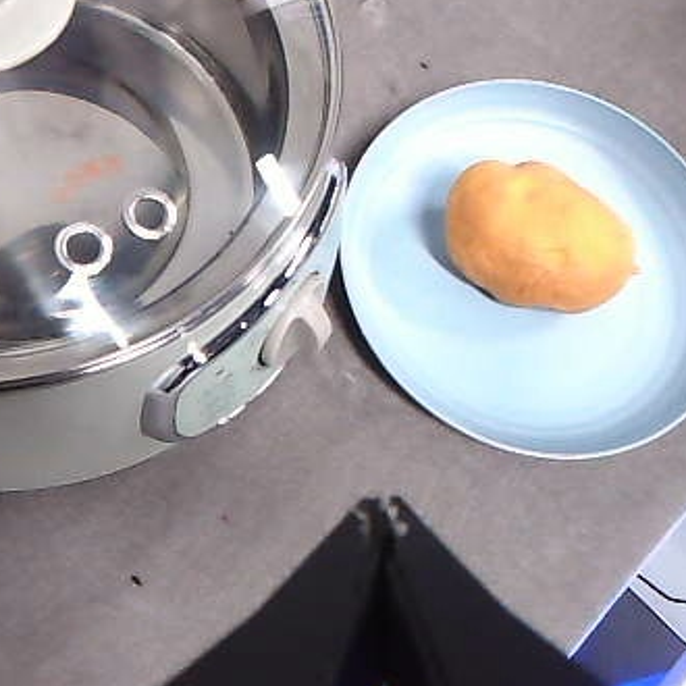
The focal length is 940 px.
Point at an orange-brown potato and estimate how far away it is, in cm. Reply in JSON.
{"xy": [529, 233], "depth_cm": 42.6}
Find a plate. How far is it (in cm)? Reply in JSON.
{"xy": [543, 383], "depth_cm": 45.0}
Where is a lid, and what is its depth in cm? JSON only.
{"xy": [146, 46], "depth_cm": 41.3}
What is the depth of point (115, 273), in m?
0.351
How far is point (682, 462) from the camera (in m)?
0.454
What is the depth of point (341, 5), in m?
0.516
